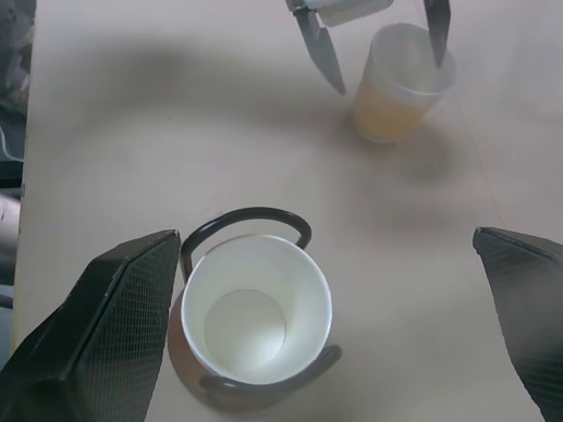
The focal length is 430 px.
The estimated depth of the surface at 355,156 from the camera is 0.381 m.
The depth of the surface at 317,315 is 0.227 m.
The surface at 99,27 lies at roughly 0.389 m from the camera.
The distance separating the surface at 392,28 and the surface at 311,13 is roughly 0.085 m.
